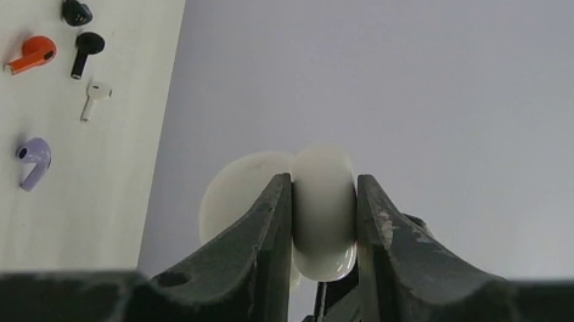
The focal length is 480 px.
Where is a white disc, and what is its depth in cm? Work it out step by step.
Position in the image: (321, 171)
Edge pixels: (323, 146), (325, 281)
Size in pixels = √((325 − 323)² + (281 − 146)²) = 135 px
True size ≈ 4.1 cm
Distance from the camera = focal length × true size / size in pixels = 480 × 4.1 / 135 = 14.6 cm
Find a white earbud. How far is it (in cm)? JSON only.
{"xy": [97, 90], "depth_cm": 35.5}
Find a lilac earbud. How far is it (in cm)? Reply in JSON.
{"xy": [35, 151], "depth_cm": 25.4}
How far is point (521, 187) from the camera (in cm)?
94.4
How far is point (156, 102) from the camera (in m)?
0.655
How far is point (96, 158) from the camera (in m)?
0.408
